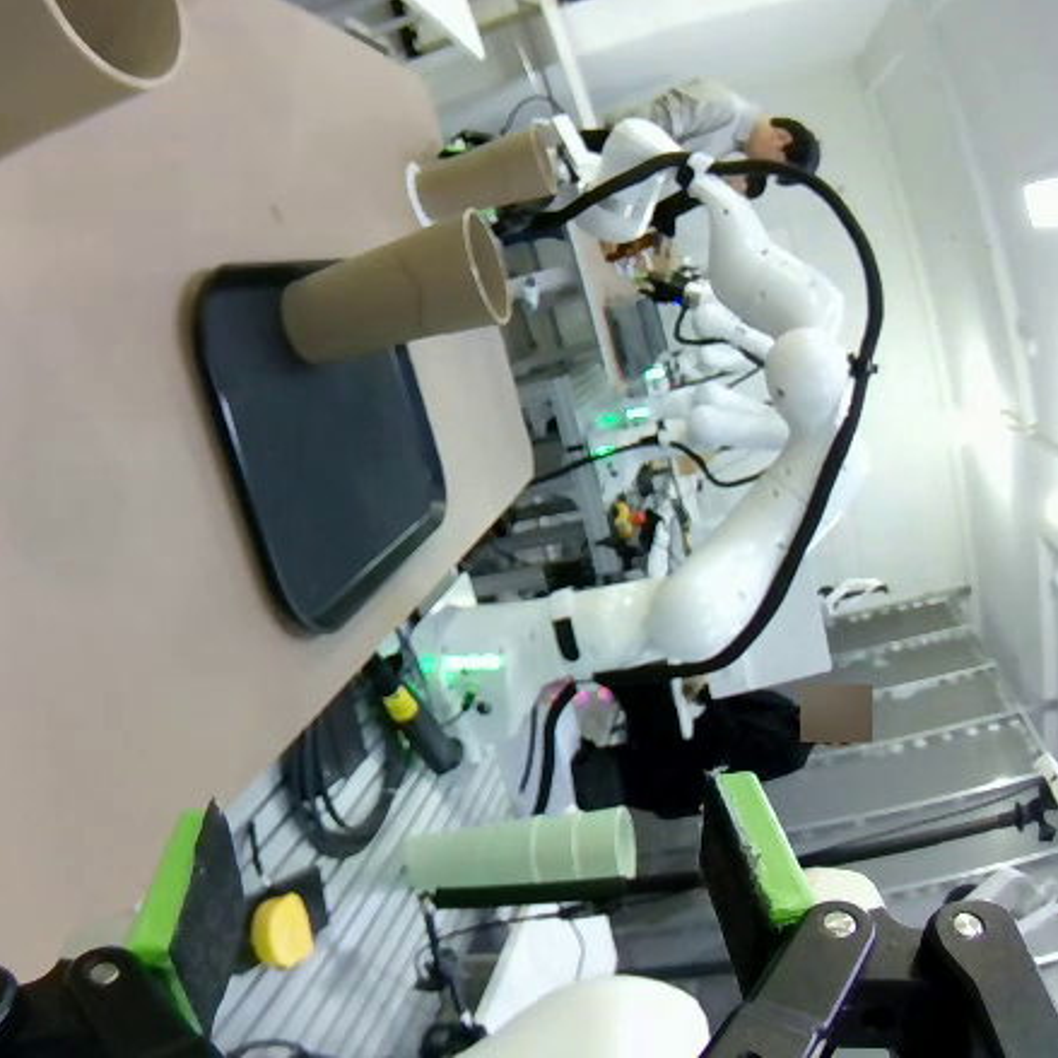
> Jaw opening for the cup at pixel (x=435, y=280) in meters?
0.072
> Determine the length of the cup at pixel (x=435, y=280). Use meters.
0.170
